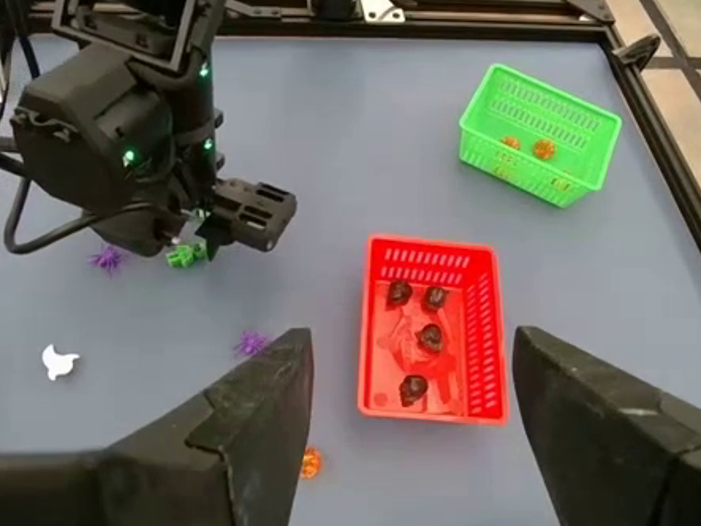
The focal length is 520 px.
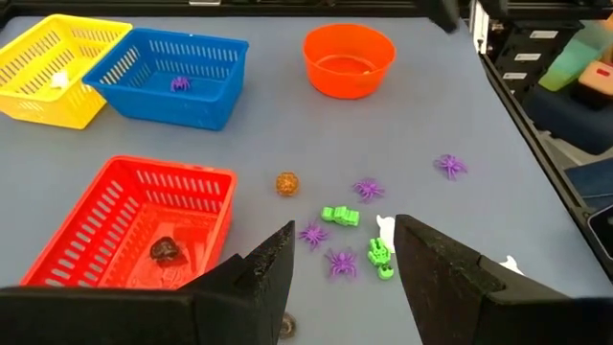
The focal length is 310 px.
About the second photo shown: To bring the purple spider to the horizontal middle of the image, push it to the left.
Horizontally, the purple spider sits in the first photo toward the left.
